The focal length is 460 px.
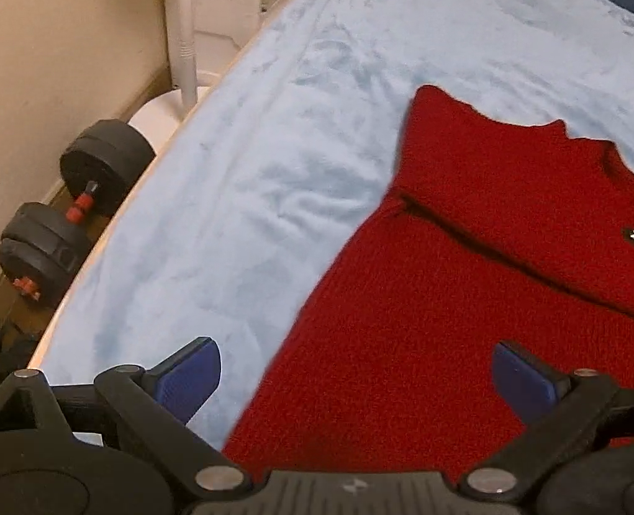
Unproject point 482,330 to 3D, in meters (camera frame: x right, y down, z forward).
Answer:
(0.134, 0.061, 0.359)

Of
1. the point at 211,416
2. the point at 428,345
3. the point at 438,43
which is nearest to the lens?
the point at 211,416

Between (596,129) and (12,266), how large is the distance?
986 millimetres

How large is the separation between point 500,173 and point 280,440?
0.341 metres

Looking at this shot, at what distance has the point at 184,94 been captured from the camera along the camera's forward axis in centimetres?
97.2

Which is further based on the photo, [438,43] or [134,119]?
[134,119]

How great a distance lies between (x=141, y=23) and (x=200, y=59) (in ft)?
0.633

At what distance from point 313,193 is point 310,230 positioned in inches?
1.70

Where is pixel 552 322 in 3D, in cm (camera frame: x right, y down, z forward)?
(21.0, 6.1, 37.3)

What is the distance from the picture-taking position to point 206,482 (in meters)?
0.062

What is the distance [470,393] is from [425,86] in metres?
0.358

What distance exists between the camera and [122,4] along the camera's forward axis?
0.833m

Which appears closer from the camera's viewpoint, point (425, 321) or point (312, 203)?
point (425, 321)

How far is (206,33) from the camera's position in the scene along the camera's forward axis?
1.017 meters

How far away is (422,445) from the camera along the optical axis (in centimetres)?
30.1

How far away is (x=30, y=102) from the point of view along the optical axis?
69.5cm

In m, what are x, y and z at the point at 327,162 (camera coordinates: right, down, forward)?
(0.010, -0.094, 0.451)

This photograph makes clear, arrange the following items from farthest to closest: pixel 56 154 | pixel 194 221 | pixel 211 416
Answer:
pixel 56 154 > pixel 194 221 > pixel 211 416

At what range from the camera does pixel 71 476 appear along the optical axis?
2.27 inches

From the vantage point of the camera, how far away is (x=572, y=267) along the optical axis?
39.3 cm

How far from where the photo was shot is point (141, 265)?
14.34 inches

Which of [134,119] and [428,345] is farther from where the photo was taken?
[134,119]

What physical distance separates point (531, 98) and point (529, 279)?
1.118 feet
